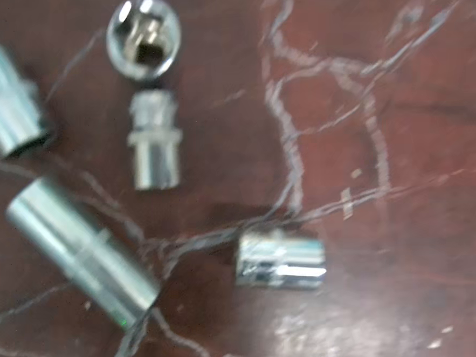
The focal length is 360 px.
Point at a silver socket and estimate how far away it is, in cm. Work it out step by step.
Location: (62, 229)
Endpoints: (23, 190), (146, 312)
Size in pixels = √((146 - 23)² + (312 - 190)²) = 173 px
Real size ≈ 4.7 cm
Depth = focal length · real size / size in pixels = 360 · 4.7 / 173 = 9.8 cm
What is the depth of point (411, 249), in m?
0.128
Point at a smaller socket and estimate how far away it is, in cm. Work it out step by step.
Location: (155, 137)
Endpoints: (128, 139), (180, 139)
Size in pixels = 180 - 128 = 52 px
Real size ≈ 1.5 cm
Depth = focal length · real size / size in pixels = 360 · 1.5 / 52 = 10.4 cm
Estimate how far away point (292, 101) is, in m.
0.119
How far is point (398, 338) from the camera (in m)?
0.131
